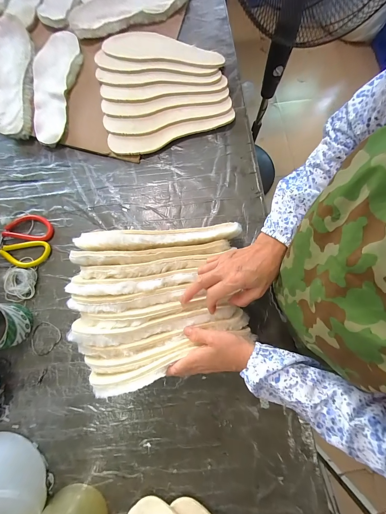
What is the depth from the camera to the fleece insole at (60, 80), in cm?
49.9
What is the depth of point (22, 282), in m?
0.45
